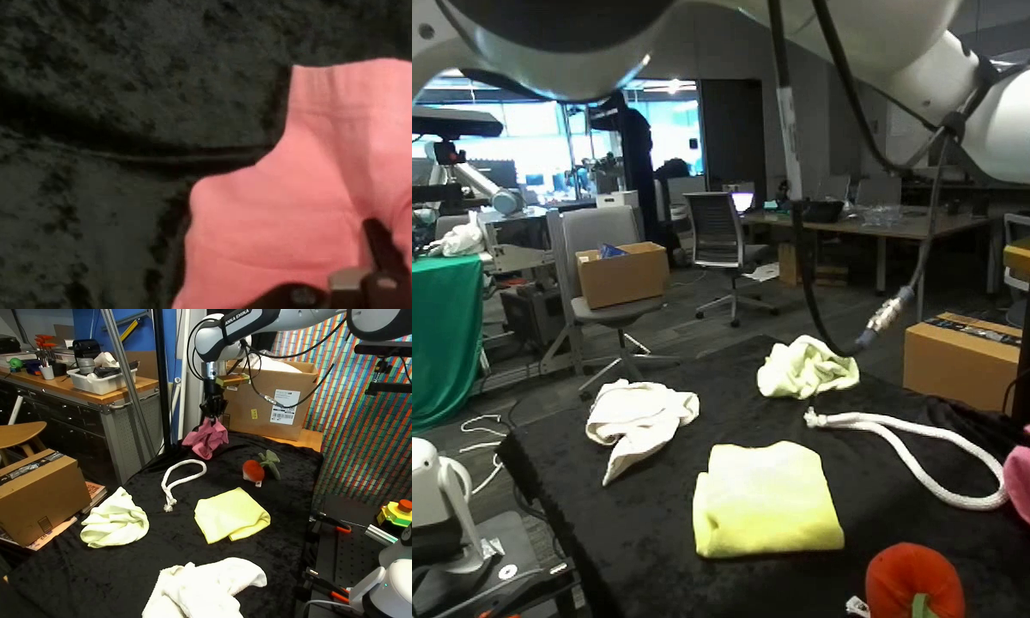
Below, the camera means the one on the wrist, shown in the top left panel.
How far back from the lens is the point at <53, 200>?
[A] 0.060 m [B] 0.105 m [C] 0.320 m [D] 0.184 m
C
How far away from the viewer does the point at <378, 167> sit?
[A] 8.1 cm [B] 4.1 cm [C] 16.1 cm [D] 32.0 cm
C
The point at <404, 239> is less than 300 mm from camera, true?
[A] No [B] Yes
B
